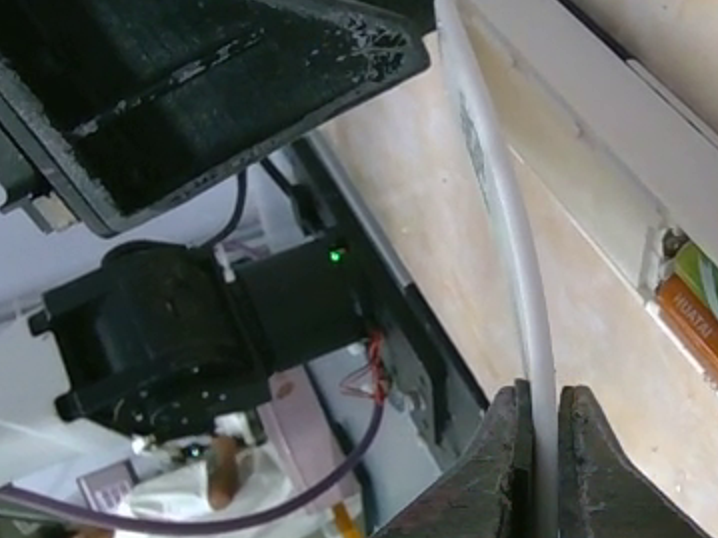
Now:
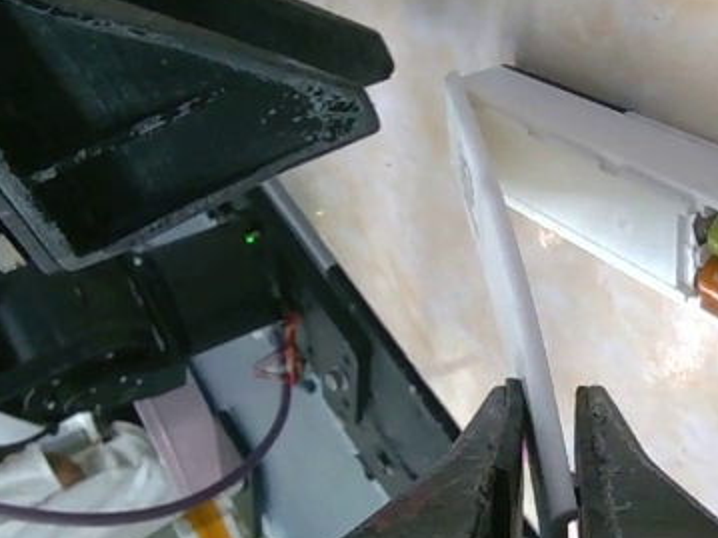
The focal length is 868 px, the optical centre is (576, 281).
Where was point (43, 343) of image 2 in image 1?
[133, 355]
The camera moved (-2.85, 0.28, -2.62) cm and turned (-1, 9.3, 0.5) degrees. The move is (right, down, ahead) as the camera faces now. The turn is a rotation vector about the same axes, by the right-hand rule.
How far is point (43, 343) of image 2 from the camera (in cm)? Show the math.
In image 1: (133, 355)
Lens distortion: small
Corrected for the turn = (133, 355) rotated by (1, -9.3, -0.5) degrees = (-61, 352)
Parallax in x = -61 − 43 = -104 px
Pixels from centre = -61 − 576 = -637 px
Depth = (focal length × move right − pixels from centre × move ahead) / parallax = (868 × (-2.85) − (-637) × (-2.62)) / (-104) = (-2473.8 − 1668.94) / (-104) = -4142.74 / (-104) = 39.8 cm
